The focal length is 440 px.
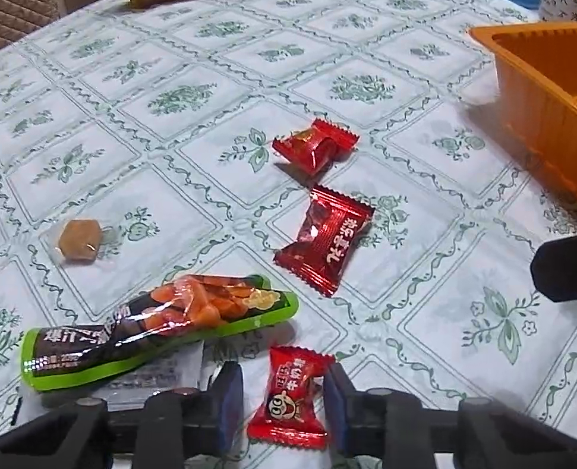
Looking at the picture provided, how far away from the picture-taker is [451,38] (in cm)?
39.0

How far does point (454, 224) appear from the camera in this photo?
230 millimetres

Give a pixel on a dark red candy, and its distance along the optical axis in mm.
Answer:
[326, 239], 208 mm

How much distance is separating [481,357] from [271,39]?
32.6 cm

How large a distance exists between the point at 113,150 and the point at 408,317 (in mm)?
216

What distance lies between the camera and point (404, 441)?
0.250 ft

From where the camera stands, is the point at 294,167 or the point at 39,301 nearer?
the point at 39,301

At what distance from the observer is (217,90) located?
32.3 centimetres

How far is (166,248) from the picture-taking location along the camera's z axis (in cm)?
22.7

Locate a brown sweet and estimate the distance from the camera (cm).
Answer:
[79, 242], 21.8 cm

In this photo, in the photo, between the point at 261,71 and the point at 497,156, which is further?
the point at 261,71

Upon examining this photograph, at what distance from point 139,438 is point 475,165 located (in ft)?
0.83

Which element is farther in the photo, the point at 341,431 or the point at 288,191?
the point at 288,191

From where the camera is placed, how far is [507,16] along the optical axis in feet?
1.44

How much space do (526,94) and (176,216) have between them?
22.9 centimetres

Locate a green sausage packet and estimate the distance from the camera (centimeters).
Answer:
[154, 327], 16.1 centimeters

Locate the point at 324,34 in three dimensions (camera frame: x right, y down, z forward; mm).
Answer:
(34, -188, 386)

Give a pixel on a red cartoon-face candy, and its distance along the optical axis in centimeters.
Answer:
(290, 398), 16.0 centimeters

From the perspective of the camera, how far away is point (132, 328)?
0.519 feet

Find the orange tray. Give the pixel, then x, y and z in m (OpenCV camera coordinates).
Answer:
(564, 66), at (0.231, -0.144, 0.301)

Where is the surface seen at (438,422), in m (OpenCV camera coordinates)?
(0.034, 0.042, 0.090)

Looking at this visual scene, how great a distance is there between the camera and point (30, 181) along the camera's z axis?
26.9 cm
